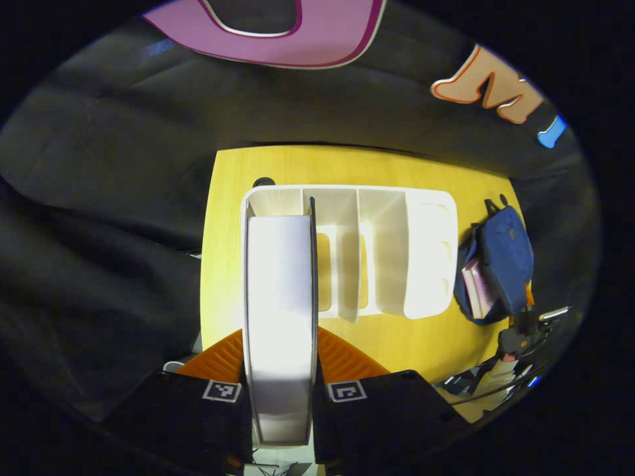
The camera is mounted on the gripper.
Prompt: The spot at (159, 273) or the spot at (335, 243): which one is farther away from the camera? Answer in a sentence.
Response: Checking the spot at (159, 273) against the spot at (335, 243), the farther from the camera turns out to be the spot at (159, 273).

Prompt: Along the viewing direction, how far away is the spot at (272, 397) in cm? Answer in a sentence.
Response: The spot at (272, 397) appears at a camera distance of 8.4 cm.

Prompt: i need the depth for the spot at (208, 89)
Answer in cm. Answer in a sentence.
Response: The scene depth at the spot at (208, 89) is 21.0 cm.

